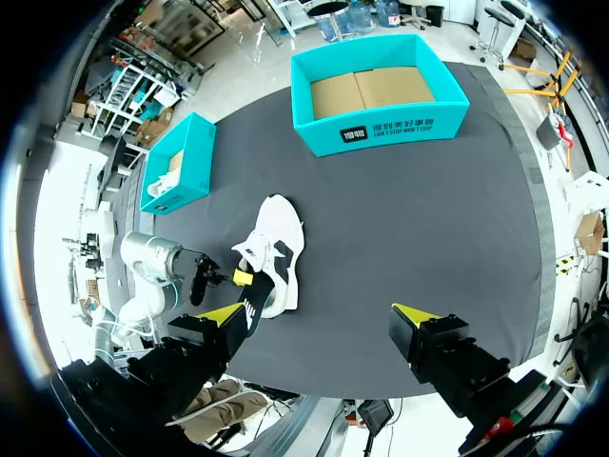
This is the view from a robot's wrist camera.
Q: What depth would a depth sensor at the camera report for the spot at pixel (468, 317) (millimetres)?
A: 342
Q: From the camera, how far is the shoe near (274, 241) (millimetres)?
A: 429
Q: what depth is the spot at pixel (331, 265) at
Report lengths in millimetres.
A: 457
